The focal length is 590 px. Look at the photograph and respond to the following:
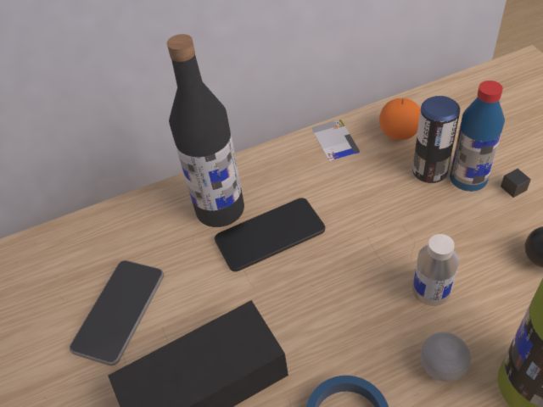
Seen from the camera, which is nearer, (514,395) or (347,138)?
(514,395)

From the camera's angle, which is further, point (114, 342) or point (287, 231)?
point (287, 231)

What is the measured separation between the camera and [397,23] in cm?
106.7

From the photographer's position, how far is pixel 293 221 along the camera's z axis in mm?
868

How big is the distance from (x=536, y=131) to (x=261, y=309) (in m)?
0.537

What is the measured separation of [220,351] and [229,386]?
4.2 centimetres

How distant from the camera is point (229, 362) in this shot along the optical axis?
67.6cm

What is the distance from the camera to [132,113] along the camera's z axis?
97.1 cm

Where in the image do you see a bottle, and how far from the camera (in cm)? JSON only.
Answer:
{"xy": [203, 141], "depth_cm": 75.0}

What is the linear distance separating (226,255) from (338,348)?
207 mm

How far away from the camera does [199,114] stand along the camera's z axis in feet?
2.398

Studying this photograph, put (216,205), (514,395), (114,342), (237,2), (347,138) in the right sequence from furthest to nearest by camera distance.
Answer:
1. (347,138)
2. (237,2)
3. (216,205)
4. (114,342)
5. (514,395)

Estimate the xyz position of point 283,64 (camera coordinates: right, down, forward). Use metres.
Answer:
(0.021, -0.243, 1.027)

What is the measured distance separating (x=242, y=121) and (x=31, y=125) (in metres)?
0.360

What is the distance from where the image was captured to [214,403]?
0.672 meters

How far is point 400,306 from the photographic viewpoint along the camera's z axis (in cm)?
77.2

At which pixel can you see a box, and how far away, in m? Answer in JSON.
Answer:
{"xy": [206, 365], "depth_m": 0.675}

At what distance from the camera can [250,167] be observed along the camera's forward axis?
95.9cm

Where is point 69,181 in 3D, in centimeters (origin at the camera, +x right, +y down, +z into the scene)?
(-34.7, -3.9, 101.6)

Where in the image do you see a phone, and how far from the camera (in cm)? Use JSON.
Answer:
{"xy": [117, 313], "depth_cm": 79.4}
